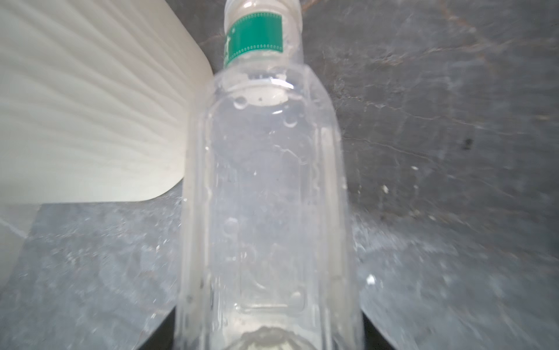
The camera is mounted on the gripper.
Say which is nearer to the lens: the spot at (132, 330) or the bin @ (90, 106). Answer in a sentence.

The nearer to the camera, of the spot at (132, 330) and the bin @ (90, 106), is the bin @ (90, 106).

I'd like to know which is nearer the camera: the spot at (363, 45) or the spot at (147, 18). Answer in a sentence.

Between the spot at (363, 45) and the spot at (147, 18), the one closer to the camera is the spot at (147, 18).

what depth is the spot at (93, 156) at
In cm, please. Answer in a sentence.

The distance from the camera to the spot at (93, 156) is 14.2 cm.

